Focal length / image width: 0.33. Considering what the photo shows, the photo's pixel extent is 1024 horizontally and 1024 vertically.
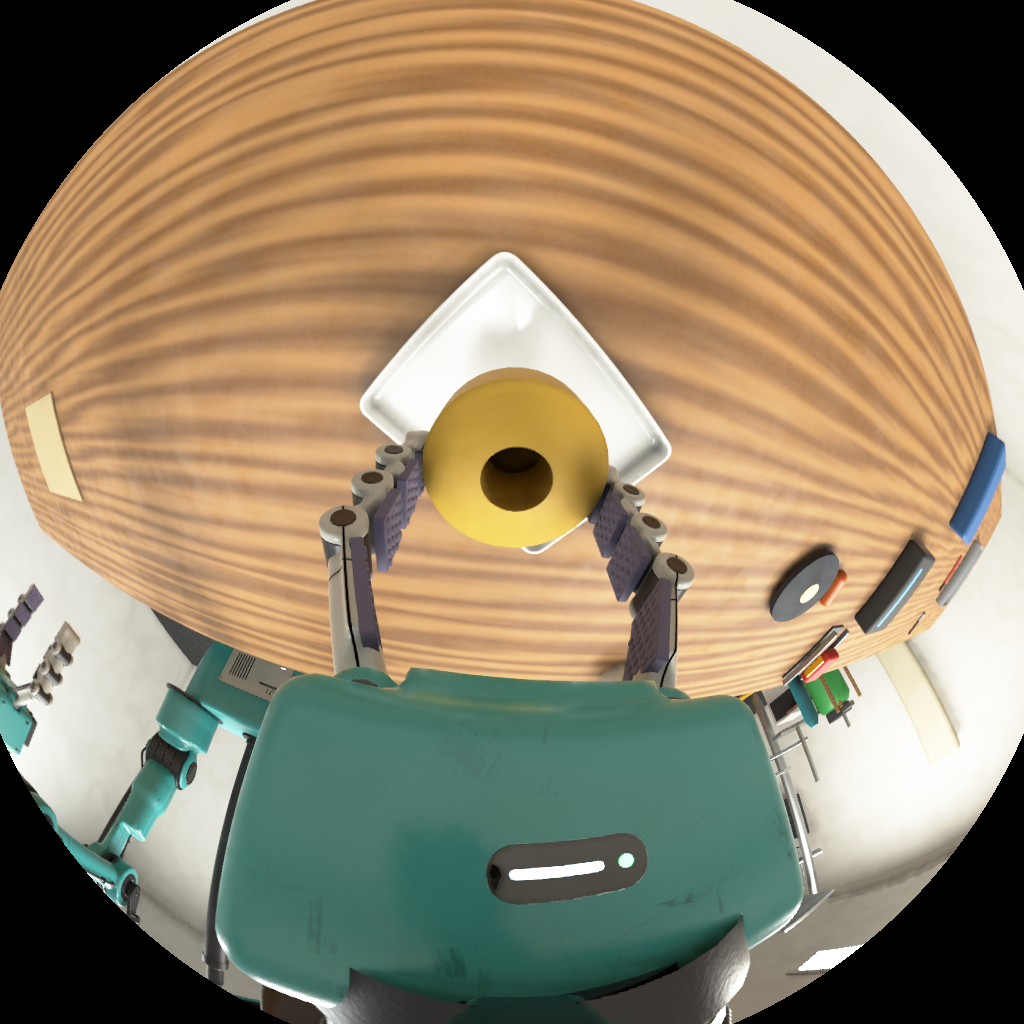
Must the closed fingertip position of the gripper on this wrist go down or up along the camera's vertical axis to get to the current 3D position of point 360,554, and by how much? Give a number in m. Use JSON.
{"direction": "down", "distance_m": 0.025}

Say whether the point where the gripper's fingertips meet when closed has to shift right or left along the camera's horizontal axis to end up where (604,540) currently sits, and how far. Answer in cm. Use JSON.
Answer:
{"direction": "right", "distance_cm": 3.7}

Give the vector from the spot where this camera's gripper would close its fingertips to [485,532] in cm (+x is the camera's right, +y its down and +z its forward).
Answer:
(-1.1, 2.3, -0.4)

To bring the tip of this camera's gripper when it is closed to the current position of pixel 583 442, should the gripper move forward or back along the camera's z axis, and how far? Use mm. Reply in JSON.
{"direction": "back", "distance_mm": 26}

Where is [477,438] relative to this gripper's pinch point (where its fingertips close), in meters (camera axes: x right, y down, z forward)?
(-0.012, -0.013, -0.029)

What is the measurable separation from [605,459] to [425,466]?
7.1 centimetres

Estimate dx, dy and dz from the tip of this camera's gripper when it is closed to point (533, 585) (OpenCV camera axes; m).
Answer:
(0.021, 0.086, 0.173)

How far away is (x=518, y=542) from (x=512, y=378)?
2.79 inches

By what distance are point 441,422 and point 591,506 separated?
0.070 metres

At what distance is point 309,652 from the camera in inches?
16.10

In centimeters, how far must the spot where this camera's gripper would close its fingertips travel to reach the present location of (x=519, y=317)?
11.7

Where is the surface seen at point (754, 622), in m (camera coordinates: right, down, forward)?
(0.357, 0.163, 0.387)

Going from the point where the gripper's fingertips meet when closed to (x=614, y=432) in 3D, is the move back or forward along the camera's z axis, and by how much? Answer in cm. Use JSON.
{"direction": "forward", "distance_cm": 8.5}

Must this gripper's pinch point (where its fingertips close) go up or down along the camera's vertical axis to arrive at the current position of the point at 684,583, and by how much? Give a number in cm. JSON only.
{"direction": "down", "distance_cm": 3.6}

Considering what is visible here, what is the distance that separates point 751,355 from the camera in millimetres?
197

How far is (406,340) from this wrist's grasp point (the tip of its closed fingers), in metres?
0.132

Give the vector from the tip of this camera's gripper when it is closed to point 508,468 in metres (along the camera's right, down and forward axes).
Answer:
(-0.001, -0.007, 0.014)

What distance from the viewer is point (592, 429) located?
122 millimetres

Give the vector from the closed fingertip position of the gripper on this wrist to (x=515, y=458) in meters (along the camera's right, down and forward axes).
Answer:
(0.002, -0.012, 0.011)

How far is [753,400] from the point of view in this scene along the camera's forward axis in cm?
21.7
